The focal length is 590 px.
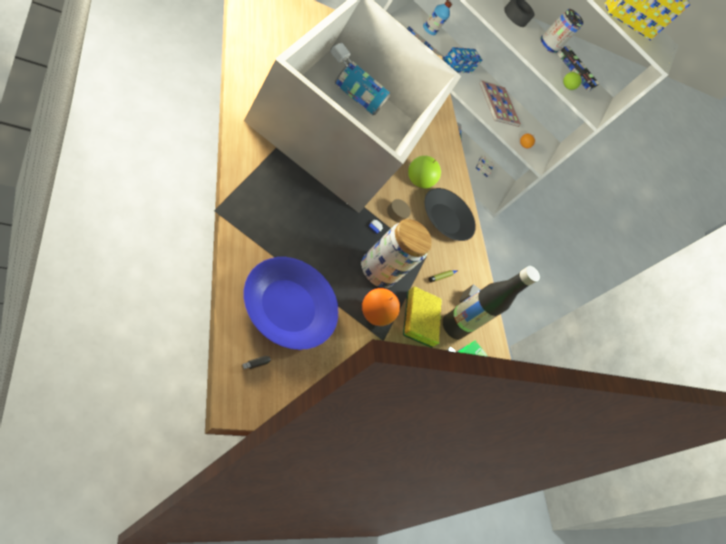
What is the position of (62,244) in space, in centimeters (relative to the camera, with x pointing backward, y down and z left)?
(-152.7, -7.2, 78.1)

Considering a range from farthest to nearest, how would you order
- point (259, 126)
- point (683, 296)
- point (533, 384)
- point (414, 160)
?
point (683, 296)
point (414, 160)
point (259, 126)
point (533, 384)

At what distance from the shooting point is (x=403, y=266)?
3.574 ft

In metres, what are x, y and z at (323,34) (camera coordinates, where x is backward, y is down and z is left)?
(-1.237, -0.499, 0.083)

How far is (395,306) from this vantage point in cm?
107.1

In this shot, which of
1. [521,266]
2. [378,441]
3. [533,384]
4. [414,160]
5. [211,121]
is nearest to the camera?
[533,384]

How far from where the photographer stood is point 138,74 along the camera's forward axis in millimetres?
1929

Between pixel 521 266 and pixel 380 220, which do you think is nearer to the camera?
pixel 380 220

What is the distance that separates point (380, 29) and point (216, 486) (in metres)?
1.047

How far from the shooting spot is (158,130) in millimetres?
1861

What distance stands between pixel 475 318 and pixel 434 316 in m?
0.081

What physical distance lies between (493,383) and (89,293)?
1.264 m

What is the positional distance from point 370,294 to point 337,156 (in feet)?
0.941

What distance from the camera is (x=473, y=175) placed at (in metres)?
2.594

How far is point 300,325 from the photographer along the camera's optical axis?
40.07 inches

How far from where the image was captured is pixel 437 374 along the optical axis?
1.658 ft

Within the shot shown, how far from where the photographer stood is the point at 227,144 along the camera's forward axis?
113.9cm

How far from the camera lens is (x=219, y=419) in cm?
87.2

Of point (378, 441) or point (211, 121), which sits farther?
point (211, 121)

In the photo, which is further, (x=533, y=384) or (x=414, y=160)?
(x=414, y=160)

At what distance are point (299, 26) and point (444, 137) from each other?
0.452 m

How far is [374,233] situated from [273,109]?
12.53 inches

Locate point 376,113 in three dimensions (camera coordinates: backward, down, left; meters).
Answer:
(-1.386, -0.373, -0.031)
